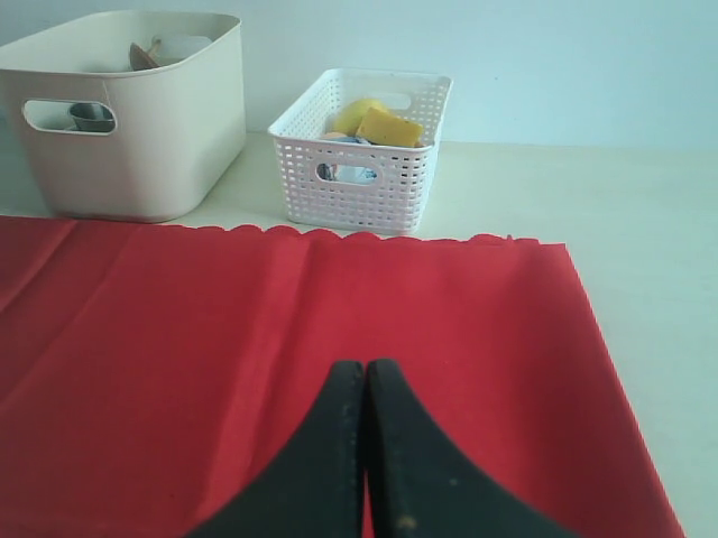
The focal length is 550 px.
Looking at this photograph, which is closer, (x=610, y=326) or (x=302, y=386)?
(x=302, y=386)

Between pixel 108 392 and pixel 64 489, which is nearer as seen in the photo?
pixel 64 489

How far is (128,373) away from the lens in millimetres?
357

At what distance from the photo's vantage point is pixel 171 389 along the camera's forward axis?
0.347 m

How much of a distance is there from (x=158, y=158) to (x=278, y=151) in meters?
0.105

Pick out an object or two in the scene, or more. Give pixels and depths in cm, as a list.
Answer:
- red cloth [226, 325]: 39.5 cm

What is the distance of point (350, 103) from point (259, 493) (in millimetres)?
609

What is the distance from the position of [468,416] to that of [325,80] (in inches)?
16.54

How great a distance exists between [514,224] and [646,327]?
0.155m

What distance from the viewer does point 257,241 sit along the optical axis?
1.586 ft

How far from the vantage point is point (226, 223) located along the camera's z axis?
1.726 feet

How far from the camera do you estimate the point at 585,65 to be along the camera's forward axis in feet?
2.023

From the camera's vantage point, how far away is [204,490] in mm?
290

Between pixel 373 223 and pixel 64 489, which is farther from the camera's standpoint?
pixel 373 223

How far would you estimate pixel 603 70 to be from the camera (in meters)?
0.617

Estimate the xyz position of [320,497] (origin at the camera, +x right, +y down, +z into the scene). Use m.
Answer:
(-0.005, 0.031, 0.069)

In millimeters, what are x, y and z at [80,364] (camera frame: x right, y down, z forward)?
(-180, 77, 363)

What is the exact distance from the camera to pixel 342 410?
0.306 ft
